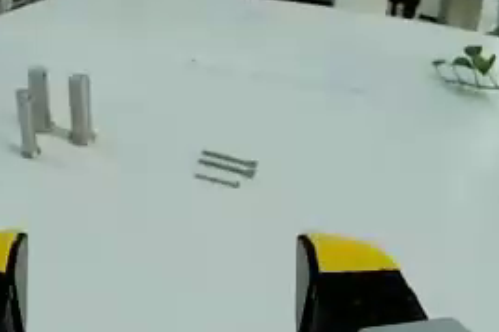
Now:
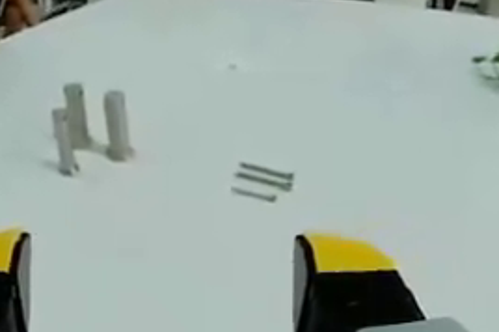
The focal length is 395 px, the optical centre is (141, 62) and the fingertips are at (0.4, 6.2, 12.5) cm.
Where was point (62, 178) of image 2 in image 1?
[24, 161]
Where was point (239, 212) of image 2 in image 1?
[202, 198]
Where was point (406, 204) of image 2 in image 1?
[372, 193]
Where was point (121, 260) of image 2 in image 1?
[88, 242]
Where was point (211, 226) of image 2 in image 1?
[176, 210]
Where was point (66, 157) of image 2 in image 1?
[28, 140]
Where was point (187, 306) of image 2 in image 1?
[156, 288]
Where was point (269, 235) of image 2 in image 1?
[233, 222]
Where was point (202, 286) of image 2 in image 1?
[170, 268]
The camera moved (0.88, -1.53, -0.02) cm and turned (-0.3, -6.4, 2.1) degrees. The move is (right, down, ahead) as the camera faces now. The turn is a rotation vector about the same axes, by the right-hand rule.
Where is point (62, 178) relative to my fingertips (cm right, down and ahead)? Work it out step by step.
Same point in image 1: (24, 161)
Lens distortion: small
Corrected for the turn = (24, 161) rotated by (0.3, 6.4, -2.1) degrees = (74, 160)
Parallax in y = 160 - 178 = -18 px
Pixels from centre = 160 - 62 = 98 px
Depth = (focal length × move down - pixels from centre × move ahead) / parallax = (395 × (-1.53) - 98 × (-0.02)) / (-18) = (-604.35 - (-1.96)) / (-18) = -602.39 / (-18) = 33.5 cm
Right of the camera ≈ -7.0 cm
Down from the camera ≈ 10.2 cm
Offset = (right, down, depth) - fingertips = (-7.0, 10.2, 33.5) - (0.4, 6.2, 12.5) = (-7.4, 4.0, 21.0) cm
Is that point where the fingertips would close? no
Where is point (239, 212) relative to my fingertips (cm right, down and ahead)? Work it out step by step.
Same point in image 1: (202, 198)
Lens distortion: too large to triangulate
Depth ≈ 28.5 cm
Right of the camera ≈ 7.5 cm
Down from the camera ≈ 11.6 cm
Offset = (right, down, depth) - fingertips = (7.5, 11.6, 28.5) - (0.4, 6.2, 12.5) = (7.1, 5.4, 16.0) cm
Is that point where the fingertips would close? no
